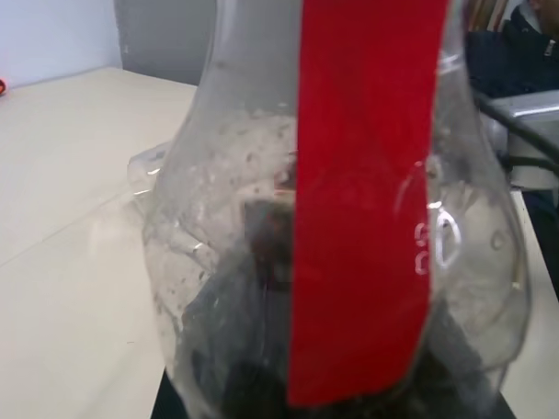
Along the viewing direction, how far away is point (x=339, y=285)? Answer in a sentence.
In camera coordinates, point (x=339, y=285) has a depth of 6.8 centimetres.
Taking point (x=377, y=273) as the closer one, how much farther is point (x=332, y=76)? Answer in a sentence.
How much farther point (x=332, y=76) is than point (x=377, y=273) from the camera: 3.0 centimetres.
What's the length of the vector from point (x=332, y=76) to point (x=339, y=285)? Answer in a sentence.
The distance from point (x=332, y=76) to point (x=339, y=285) is 6.1 centimetres.
